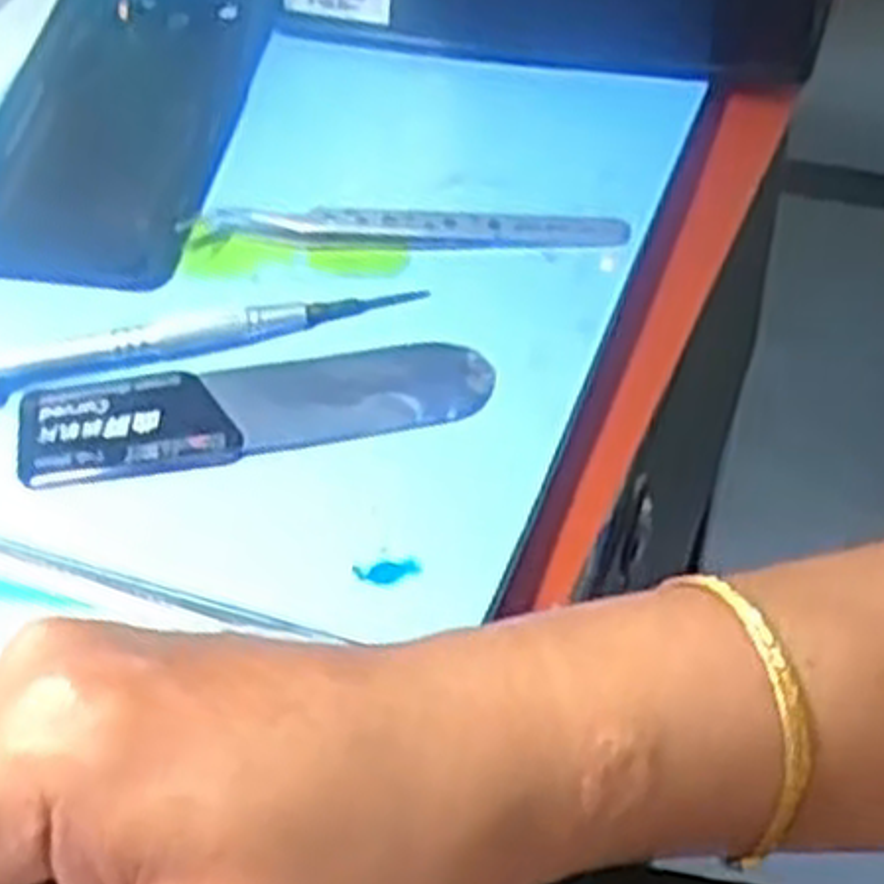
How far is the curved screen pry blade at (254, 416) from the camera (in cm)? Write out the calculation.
Opposite edges: (16, 442), (495, 382)
True size across the line of sight ≈ 12.2 cm
Apparent size = sqrt((495 - 16)^2 + (442 - 382)^2) = 483 px
Focal length ≈ 1450 px
Depth = focal length * true size / apparent size = 1450 * 12.2 / 483 = 36.6 cm
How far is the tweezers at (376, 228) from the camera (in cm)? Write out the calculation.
Opposite edges: (180, 222), (629, 237)
True size across the line of sight ≈ 12.2 cm
Apparent size = sqrt((629 - 180)^2 + (237 - 222)^2) = 449 px
Depth = focal length * true size / apparent size = 1450 * 12.2 / 449 = 39.4 cm
